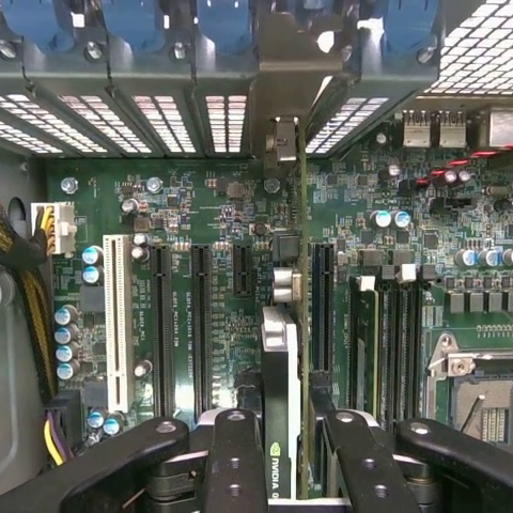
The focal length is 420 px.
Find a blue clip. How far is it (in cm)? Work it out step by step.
Location: (133, 27)
Opposite edges: (106, 26), (161, 26)
Span in pixels = 161 − 106 = 55 px
Physical span ≈ 1.2 cm
Distance from the camera = focal length × physical span ÷ span in pixels = 420 × 1.2 ÷ 55 = 9.2 cm
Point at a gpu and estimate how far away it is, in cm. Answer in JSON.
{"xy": [279, 362], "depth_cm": 13.6}
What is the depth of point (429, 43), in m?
0.102
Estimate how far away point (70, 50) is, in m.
0.100
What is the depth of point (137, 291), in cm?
21.3
